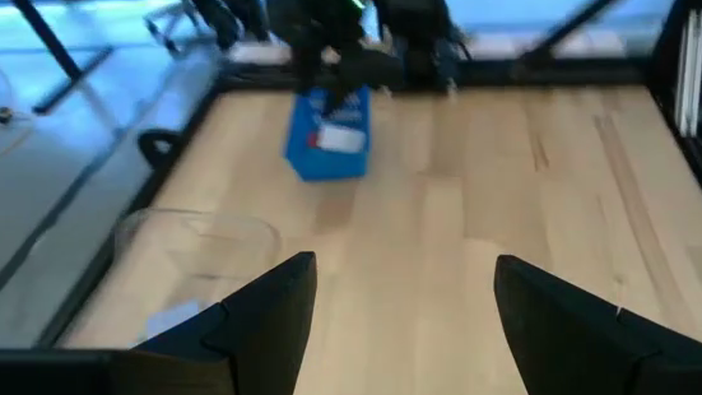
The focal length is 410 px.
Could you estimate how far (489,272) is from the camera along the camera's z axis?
0.45 meters

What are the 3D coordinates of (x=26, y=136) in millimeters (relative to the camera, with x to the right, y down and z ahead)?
(-1810, -337, 2342)

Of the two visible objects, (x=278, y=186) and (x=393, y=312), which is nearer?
(x=393, y=312)

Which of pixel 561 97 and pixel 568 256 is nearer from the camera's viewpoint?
pixel 568 256

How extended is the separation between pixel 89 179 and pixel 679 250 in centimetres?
227.6

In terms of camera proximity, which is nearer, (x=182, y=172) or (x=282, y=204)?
(x=282, y=204)

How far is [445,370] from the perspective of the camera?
0.38 metres

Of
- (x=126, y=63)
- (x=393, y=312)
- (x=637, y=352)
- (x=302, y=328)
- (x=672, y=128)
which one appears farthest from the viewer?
(x=126, y=63)

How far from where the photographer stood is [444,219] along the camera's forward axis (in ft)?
1.65

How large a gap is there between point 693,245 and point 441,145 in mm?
318

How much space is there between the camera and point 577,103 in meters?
0.61

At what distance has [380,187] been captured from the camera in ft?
1.82

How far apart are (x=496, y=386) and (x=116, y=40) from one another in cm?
350.3

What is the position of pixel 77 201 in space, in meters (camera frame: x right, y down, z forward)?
(-1.260, 0.021, 1.928)

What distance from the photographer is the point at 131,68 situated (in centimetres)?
274.1

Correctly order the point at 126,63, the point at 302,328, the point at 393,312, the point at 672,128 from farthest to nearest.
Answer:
the point at 126,63 > the point at 672,128 > the point at 393,312 > the point at 302,328

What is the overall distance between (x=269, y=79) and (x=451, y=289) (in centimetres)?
50.9

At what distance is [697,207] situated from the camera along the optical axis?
46.2 cm

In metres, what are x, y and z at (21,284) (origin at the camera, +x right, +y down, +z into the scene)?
(-1.287, 0.341, 1.638)

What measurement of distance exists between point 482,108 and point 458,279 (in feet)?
1.02

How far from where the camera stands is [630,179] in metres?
0.50

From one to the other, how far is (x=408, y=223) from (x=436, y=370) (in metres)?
0.18

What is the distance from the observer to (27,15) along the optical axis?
2417 millimetres
